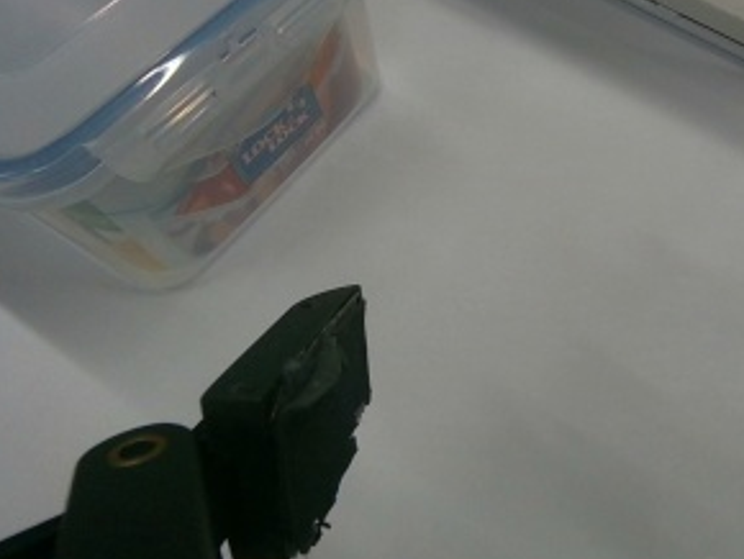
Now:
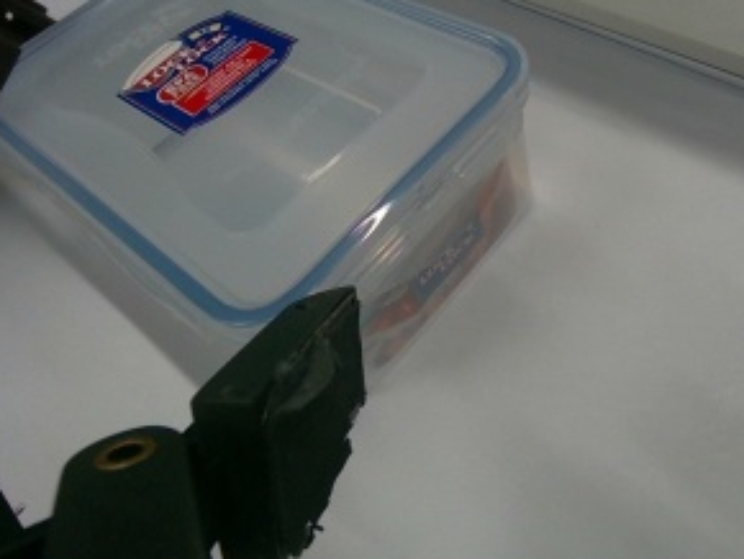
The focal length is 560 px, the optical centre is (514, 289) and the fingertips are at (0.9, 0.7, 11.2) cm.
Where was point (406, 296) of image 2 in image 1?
[227, 173]
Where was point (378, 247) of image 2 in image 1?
[175, 100]
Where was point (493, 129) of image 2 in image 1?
out of view
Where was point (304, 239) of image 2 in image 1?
[79, 85]
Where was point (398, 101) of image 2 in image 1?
out of view
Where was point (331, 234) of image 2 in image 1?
[114, 80]
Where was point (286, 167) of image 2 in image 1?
out of view
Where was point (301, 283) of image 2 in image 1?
[72, 133]
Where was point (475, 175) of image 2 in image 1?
[301, 34]
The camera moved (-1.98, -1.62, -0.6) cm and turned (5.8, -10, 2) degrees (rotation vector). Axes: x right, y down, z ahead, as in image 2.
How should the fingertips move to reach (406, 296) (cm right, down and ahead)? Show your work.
Match in image 1: (227, 173)
Lens distortion: small
Without the rotation = (227, 173) rotated by (-5.8, 10, -2) degrees = (342, 245)
Parallax in x = 342 - 406 = -64 px
Pixels from centre = 342 - 514 = -172 px
Depth = (focal length · move right - pixels from centre · move ahead) / parallax = (560 · (-1.98) - (-172) · (-0.6)) / (-64) = (-1108.8 - 103.2) / (-64) = -1212 / (-64) = 18.9 cm
Right of the camera = (x - centre x) · depth / focal length = (406 - 514) · 18.9 / 560 = -3.6 cm
Down from the camera = (y - centre y) · depth / focal length = (296 - 289) · 18.9 / 560 = 0.2 cm
From the fingertips = (right, down, depth) - fingertips = (-3.6, 0.2, 18.9) - (0.9, 0.7, 11.2) = (-4.5, -0.5, 7.7) cm
Between the fingers? no
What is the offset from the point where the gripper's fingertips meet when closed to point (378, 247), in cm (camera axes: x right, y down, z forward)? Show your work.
Match in image 1: (175, 100)
Lens distortion: small
Without the rotation = (175, 100) rotated by (-5.8, 10, -2) degrees = (299, 183)
Parallax in x = 299 - 378 = -79 px
Pixels from centre = 299 - 514 = -215 px
Depth = (focal length · move right - pixels from centre · move ahead) / parallax = (560 · (-1.98) - (-215) · (-0.6)) / (-79) = (-1108.8 - 129) / (-79) = -1237.8 / (-79) = 15.7 cm
Right of the camera = (x - centre x) · depth / focal length = (378 - 514) · 15.7 / 560 = -3.8 cm
Down from the camera = (y - centre y) · depth / focal length = (247 - 289) · 15.7 / 560 = -1.2 cm
From the fingertips = (right, down, depth) - fingertips = (-3.8, -1.2, 15.7) - (0.9, 0.7, 11.2) = (-4.7, -1.9, 4.5) cm
Between the fingers? no
